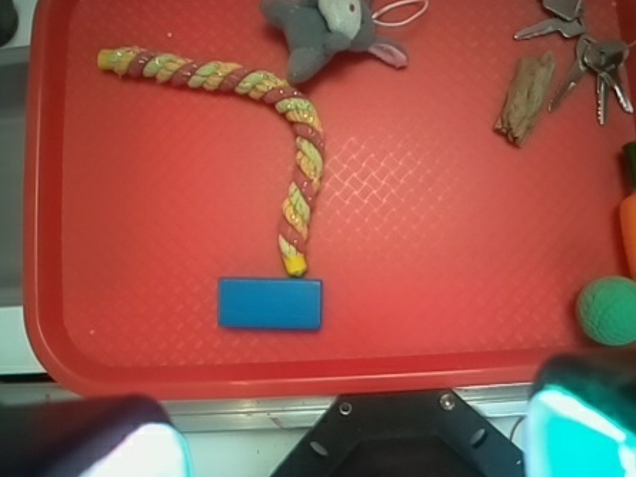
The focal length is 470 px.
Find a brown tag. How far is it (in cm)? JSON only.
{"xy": [526, 99], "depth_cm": 28.9}
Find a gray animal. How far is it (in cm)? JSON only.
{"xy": [325, 29], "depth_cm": 28.6}
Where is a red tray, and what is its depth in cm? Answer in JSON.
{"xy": [57, 194], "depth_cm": 29.7}
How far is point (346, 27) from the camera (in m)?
0.282
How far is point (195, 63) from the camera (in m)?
0.299
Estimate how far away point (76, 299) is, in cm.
29.4
